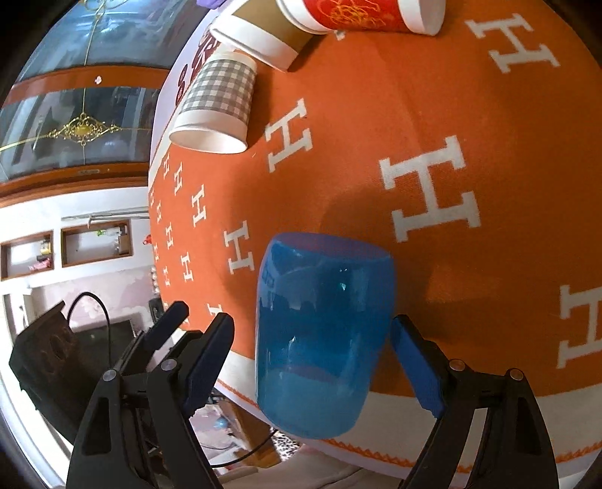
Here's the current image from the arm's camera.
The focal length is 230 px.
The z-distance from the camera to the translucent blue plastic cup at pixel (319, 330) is 0.088 m.
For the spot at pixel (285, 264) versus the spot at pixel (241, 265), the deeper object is the spot at pixel (241, 265).
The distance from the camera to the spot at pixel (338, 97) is 0.124 m.
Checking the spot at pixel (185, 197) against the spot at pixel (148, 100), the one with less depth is the spot at pixel (185, 197).
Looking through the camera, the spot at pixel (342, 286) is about 0.086 m away.
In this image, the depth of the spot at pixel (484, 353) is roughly 0.087 m.
